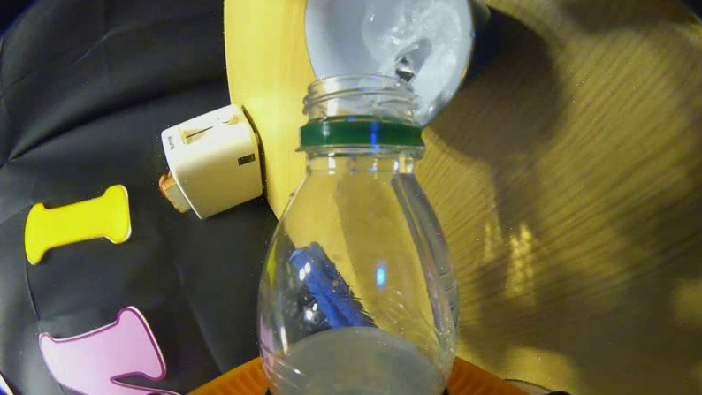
Q: What is the distance between the camera and the bottle at [358, 285]?
(A) 3.8 centimetres (B) 7.0 centimetres (C) 23.1 centimetres (D) 12.7 centimetres
A: B
Q: What's the z-distance of the surface at [392, 220] from the camera?
(A) 0.8 centimetres (B) 1.7 centimetres (C) 7.4 centimetres (D) 3.6 centimetres
A: C
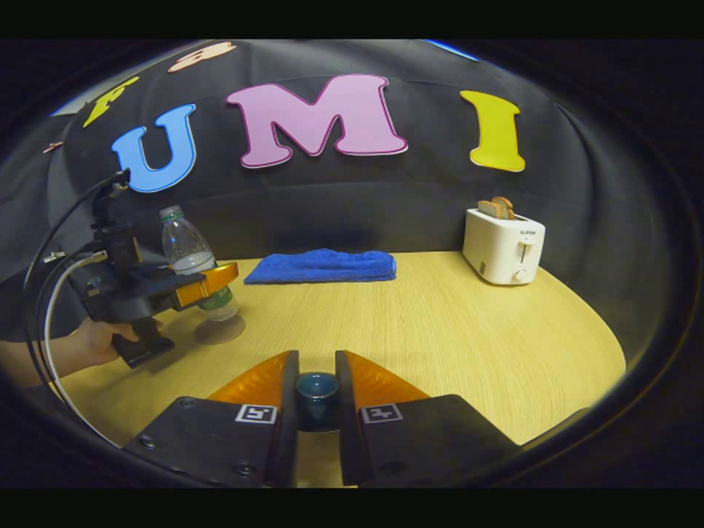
Q: What is the distance between the camera and the folded blue towel at [323, 265]?
(A) 109.9 centimetres (B) 57.3 centimetres
A: B
Q: What's the z-distance of the pale wooden desk at [432, 330] from the camera?
(A) 35.3 centimetres (B) 8.0 centimetres (C) 16.8 centimetres
A: A
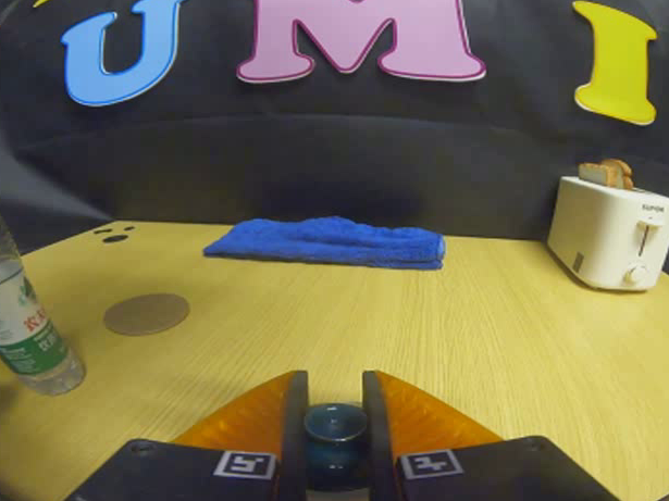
Q: What is the distance between the camera and the teacup lid at [334, 428]?
(A) 20.7 centimetres (B) 43.1 centimetres (C) 9.9 centimetres
A: C
Q: What's the z-distance of the surface at [330, 359] from the camera?
(A) 29.2 centimetres (B) 8.5 centimetres (C) 15.8 centimetres (D) 54.1 centimetres
A: A
